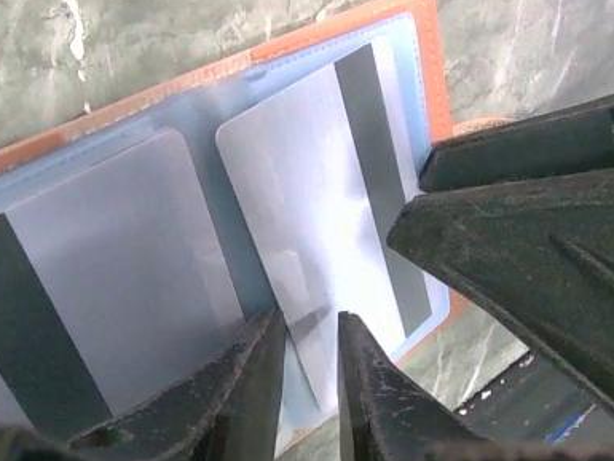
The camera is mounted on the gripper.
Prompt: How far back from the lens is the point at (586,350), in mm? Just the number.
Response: 131

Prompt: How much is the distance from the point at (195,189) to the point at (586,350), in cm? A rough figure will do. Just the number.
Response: 9

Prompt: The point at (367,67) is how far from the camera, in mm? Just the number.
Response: 156

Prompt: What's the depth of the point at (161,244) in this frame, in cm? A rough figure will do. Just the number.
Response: 13

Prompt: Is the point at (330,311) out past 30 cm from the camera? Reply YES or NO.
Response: NO.

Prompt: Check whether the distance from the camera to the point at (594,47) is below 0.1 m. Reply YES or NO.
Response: NO.

